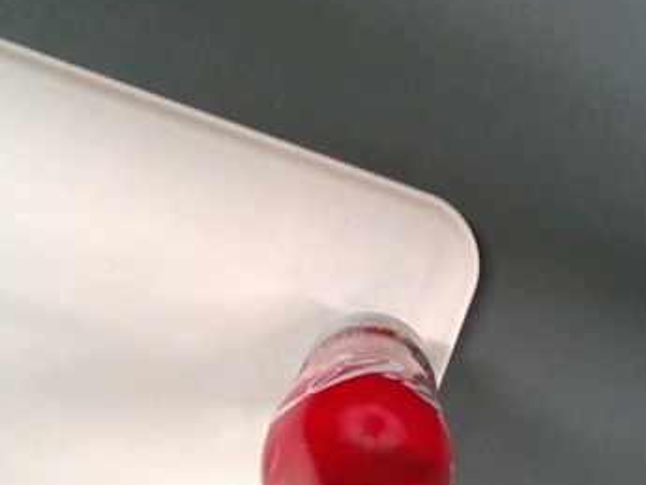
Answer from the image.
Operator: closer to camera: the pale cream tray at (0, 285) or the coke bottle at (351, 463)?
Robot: the coke bottle
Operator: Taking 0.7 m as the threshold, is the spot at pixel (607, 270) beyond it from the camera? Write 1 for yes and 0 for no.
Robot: 0
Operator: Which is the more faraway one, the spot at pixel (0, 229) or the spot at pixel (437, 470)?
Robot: the spot at pixel (0, 229)
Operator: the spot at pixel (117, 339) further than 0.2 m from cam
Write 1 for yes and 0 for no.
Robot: 1
